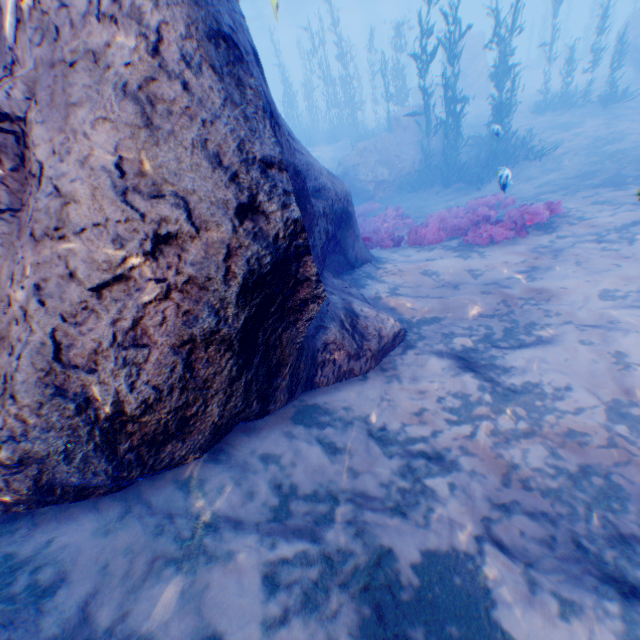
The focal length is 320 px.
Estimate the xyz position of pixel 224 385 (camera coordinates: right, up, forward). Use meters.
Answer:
(-0.79, -0.54, 2.64)

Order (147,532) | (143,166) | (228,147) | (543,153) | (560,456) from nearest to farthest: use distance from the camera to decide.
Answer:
(143,166), (228,147), (147,532), (560,456), (543,153)

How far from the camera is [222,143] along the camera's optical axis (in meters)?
2.28

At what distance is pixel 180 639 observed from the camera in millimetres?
2025

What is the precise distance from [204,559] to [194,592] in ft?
0.65

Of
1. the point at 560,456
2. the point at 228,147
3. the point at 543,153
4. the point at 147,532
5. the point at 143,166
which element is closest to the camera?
the point at 143,166

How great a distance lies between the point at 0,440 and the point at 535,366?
18.9ft

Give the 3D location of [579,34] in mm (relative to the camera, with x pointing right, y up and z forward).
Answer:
(52914, 58215, 65250)

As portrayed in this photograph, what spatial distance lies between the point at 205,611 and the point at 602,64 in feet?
132

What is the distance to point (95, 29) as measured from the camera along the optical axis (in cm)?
214

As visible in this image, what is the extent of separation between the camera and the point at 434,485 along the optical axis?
325 cm

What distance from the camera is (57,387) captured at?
2258 mm

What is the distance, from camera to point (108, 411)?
7.39 feet

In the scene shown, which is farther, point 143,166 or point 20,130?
point 20,130

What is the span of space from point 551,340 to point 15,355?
6.19m

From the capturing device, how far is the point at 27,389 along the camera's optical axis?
2.20 m

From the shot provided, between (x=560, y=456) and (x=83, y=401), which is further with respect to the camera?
(x=560, y=456)

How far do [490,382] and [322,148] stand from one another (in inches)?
940

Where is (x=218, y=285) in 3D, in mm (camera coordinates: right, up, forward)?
(-749, 255, 2361)

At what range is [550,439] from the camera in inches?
145

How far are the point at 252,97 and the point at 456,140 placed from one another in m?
13.6

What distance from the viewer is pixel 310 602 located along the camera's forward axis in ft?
7.51

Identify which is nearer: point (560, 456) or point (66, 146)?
point (66, 146)
